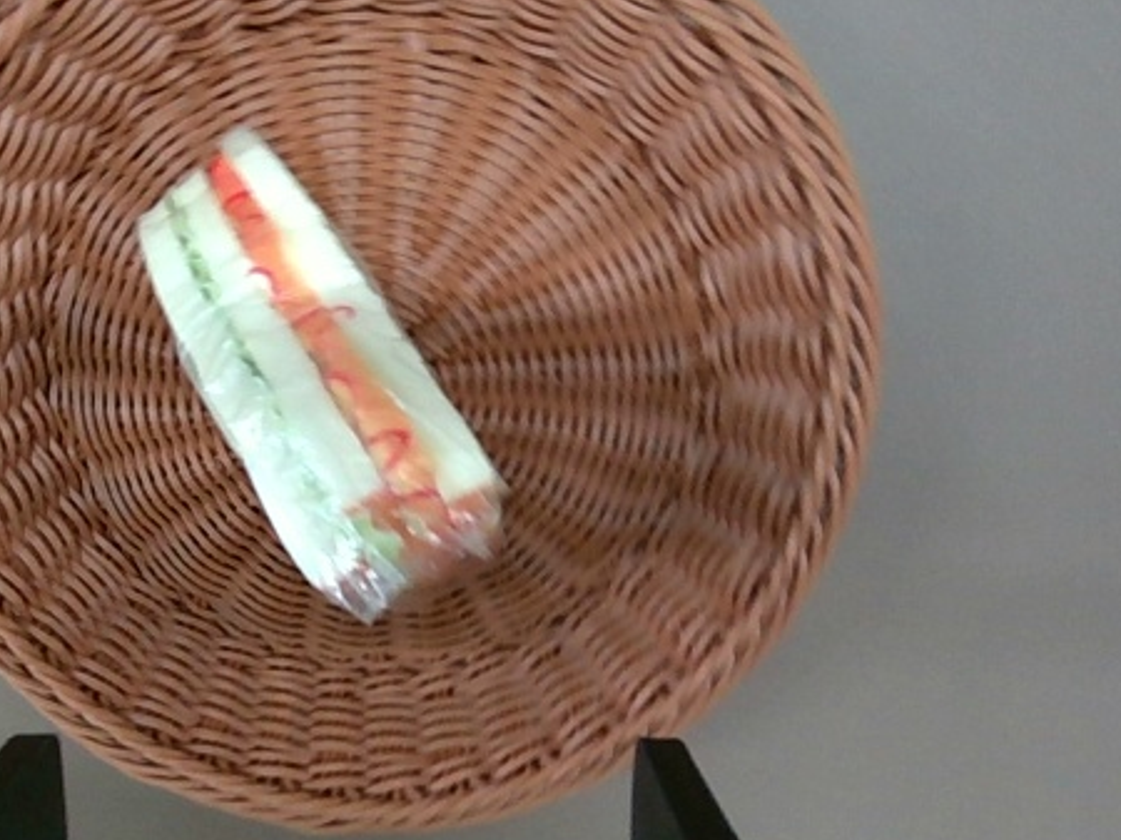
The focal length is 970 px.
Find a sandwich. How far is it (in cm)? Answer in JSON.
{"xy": [315, 380], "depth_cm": 22.8}
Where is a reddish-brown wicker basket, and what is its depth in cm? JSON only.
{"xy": [673, 208], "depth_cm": 30.2}
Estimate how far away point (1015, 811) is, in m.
0.37
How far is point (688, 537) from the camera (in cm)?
31.7
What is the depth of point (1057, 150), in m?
0.30
